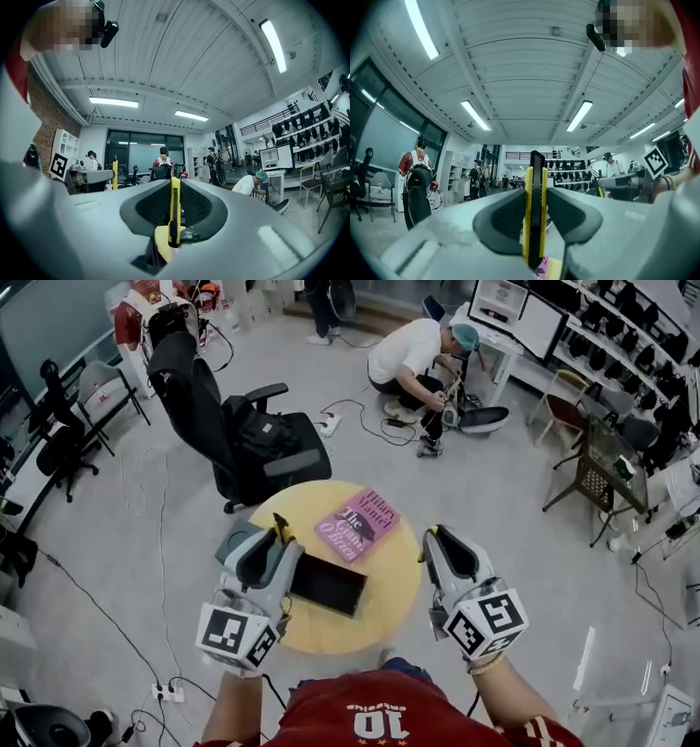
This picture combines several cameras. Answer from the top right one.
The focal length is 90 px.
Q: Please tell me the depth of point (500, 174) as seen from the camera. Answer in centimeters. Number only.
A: 520
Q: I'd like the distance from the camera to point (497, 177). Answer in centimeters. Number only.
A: 515
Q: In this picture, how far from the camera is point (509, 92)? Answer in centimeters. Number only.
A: 179
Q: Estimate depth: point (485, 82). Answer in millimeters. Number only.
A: 1546
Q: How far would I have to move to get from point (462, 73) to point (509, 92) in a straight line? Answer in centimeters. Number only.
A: 103
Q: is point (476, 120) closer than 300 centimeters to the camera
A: Yes.
